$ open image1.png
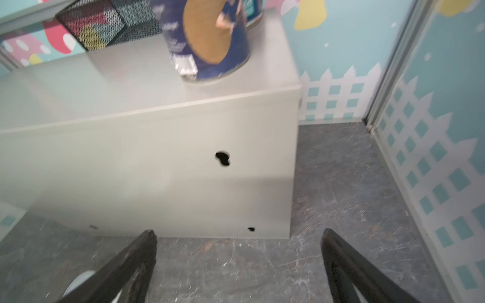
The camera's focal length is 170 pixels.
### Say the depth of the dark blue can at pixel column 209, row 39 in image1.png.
Looks like 4.9 inches.

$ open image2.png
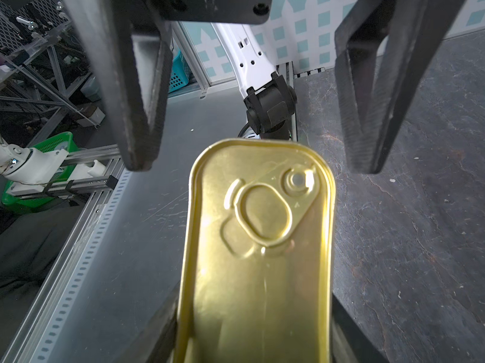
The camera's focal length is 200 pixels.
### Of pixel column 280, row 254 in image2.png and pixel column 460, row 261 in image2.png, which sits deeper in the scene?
Pixel column 460, row 261 in image2.png, by depth.

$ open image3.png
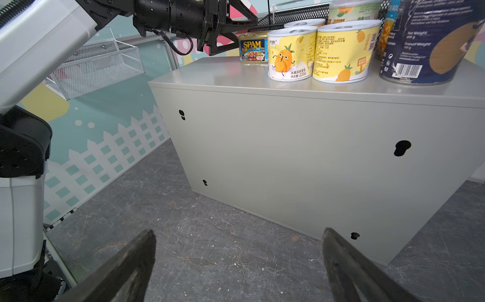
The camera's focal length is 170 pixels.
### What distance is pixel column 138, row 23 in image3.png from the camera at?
It's roughly 11.4 inches from the lens.

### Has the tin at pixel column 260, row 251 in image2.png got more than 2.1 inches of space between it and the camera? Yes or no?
yes

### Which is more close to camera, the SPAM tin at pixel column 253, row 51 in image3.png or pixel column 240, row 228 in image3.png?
The SPAM tin at pixel column 253, row 51 in image3.png, by the look of it.

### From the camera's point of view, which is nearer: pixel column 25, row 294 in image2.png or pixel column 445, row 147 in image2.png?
Looks like pixel column 445, row 147 in image2.png.

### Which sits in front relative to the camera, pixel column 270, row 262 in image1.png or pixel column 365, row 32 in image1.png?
Pixel column 270, row 262 in image1.png is nearer the lens.

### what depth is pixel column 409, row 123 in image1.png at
Roughly 16.1 inches.

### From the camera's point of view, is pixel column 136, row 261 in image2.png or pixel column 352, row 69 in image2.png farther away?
I think pixel column 136, row 261 in image2.png.

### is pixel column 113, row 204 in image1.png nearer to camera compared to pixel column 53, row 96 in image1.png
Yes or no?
no

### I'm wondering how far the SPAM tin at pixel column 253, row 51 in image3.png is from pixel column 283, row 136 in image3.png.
Estimated: 7.8 inches.

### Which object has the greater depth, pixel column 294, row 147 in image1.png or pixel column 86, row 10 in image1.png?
Pixel column 86, row 10 in image1.png is the more distant one.

